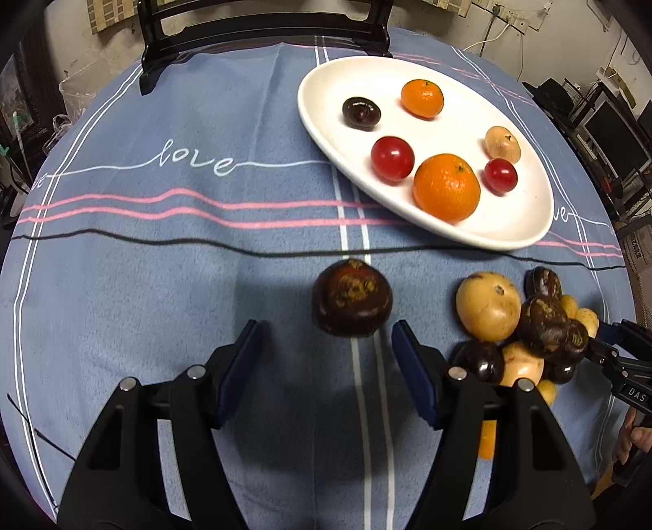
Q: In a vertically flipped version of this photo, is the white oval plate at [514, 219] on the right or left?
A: right
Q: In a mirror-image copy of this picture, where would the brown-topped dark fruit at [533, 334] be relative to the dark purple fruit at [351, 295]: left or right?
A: left
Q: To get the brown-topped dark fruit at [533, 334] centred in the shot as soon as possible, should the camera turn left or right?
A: right
